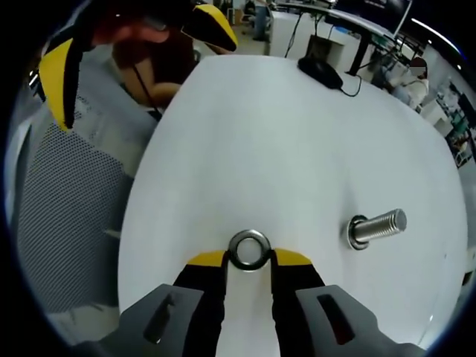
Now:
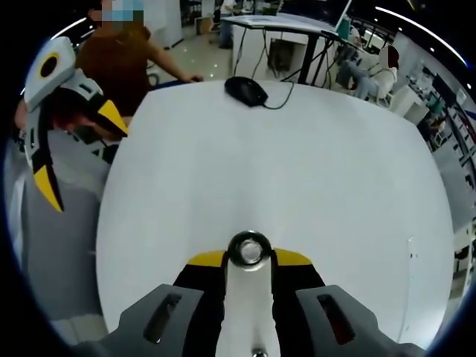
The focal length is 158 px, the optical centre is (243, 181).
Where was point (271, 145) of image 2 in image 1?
[357, 128]
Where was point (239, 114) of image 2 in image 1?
[320, 92]
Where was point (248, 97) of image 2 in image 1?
[326, 79]
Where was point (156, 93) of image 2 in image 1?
[218, 59]
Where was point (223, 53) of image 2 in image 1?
[257, 44]
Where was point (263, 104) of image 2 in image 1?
[340, 88]
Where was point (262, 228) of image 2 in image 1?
[364, 210]
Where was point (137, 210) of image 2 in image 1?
[207, 175]
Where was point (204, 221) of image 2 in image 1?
[310, 196]
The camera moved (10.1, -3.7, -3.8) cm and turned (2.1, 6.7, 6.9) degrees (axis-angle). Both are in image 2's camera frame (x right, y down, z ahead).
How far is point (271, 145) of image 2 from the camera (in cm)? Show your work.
Match in image 1: (357, 128)
Lens distortion: too large to triangulate
Depth by eye ≈ 25.1 cm
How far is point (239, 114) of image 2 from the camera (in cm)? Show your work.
Match in image 1: (320, 92)
Lens distortion: too large to triangulate
Depth by eye ≈ 28.4 cm
